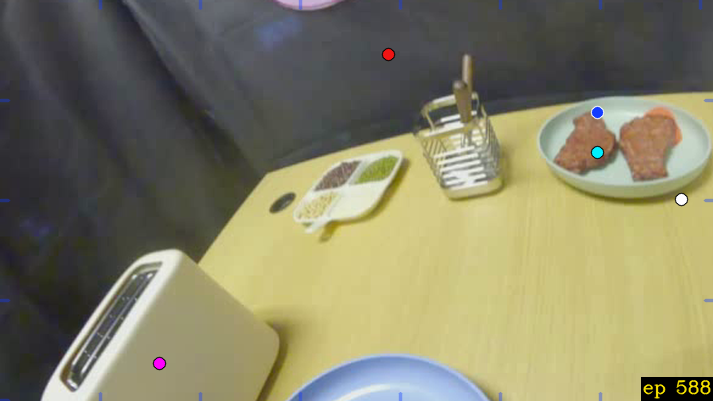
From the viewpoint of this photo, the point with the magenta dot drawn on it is 27 cm away.
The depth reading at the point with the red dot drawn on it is 73 cm.
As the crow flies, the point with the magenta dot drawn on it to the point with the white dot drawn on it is 50 cm.
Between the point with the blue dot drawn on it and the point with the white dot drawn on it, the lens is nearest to the point with the white dot drawn on it.
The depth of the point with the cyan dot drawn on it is 38 cm.
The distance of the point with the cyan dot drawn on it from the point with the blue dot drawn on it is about 11 cm.
